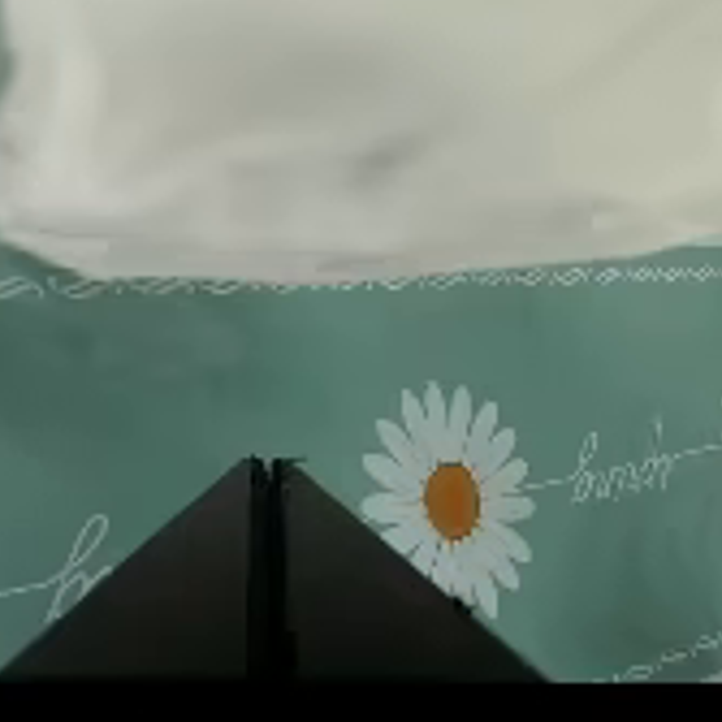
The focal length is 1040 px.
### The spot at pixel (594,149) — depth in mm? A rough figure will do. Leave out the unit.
657

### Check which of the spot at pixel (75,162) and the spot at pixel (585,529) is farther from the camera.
spot at pixel (585,529)

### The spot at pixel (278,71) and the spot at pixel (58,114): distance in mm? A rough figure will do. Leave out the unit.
123

